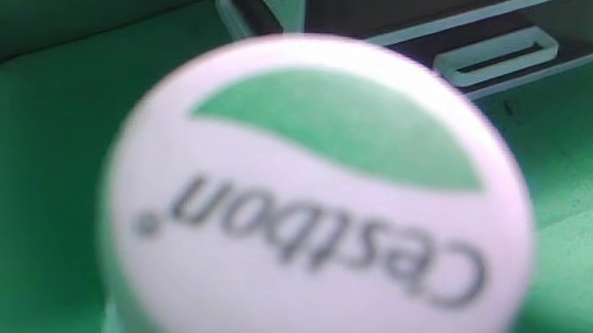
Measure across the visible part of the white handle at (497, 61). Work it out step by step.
Physical size ≈ 3.6 cm
Edges: (490, 38), (502, 76)
Apparent size = √((502 - 490)² + (76 - 38)²) = 40 px
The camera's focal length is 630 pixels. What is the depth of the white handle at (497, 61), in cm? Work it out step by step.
Depth = focal length × physical size / apparent size = 630 × 3.6 / 40 = 56.7 cm
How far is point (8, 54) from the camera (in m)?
0.640
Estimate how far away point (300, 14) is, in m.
0.470
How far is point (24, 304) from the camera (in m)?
0.473
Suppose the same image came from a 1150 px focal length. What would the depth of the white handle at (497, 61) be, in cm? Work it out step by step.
Depth = focal length × physical size / apparent size = 1150 × 3.6 / 40 = 103.5 cm
